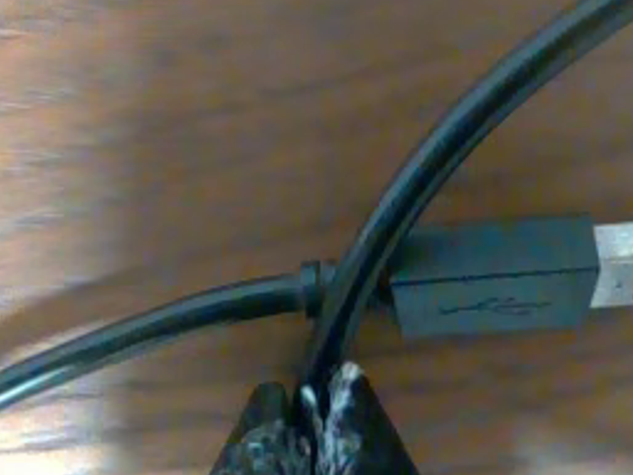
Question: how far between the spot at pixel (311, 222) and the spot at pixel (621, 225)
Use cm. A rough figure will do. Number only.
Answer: 4

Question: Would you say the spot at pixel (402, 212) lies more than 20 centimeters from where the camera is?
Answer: No.

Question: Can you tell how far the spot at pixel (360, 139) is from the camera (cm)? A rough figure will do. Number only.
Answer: 10

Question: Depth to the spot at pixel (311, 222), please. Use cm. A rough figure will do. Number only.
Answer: 10

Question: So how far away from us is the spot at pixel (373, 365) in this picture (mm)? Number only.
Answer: 100

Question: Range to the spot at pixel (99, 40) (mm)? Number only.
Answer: 97

